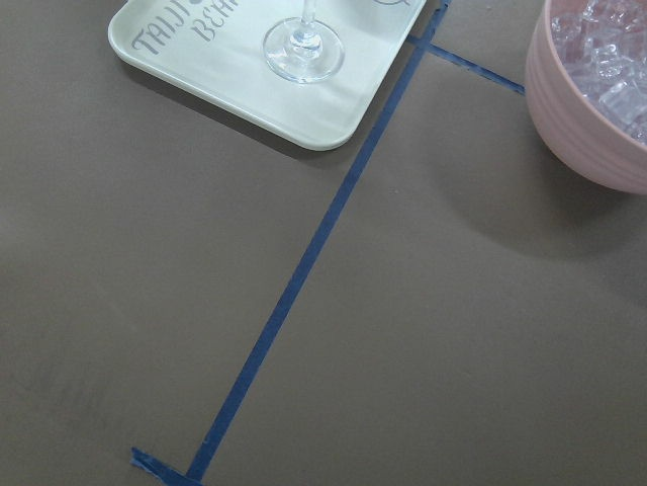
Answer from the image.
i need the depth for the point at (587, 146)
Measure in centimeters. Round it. 33 cm
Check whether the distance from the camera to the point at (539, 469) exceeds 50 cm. No
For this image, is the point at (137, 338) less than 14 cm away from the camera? No
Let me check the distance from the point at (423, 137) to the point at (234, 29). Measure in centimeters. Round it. 19 cm
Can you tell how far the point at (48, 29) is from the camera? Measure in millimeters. 391 mm
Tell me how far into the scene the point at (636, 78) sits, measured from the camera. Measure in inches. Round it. 14 in
